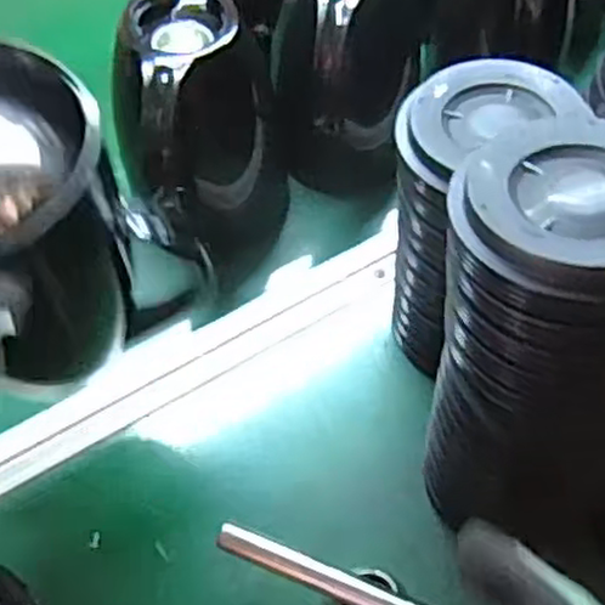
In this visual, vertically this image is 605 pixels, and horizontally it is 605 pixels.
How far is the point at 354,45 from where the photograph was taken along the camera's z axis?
0.595 meters

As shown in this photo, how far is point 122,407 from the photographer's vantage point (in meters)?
0.662

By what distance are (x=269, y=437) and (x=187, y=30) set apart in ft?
0.980

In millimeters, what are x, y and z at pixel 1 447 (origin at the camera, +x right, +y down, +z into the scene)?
(-213, 105, 640)

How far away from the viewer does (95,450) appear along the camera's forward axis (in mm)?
642

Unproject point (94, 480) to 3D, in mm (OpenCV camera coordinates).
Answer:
(-145, 127, 625)

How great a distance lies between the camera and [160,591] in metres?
0.586

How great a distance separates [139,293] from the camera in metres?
0.506

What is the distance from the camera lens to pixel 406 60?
0.683 metres

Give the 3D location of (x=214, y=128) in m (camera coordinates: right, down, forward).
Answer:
(-0.063, -0.131, 0.645)

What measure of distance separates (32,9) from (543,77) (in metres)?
0.653

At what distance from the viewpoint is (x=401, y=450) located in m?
0.640

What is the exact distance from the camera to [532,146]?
409mm

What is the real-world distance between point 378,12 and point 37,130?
29.1 cm

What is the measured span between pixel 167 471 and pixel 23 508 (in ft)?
0.318

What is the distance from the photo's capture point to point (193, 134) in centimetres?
64.0
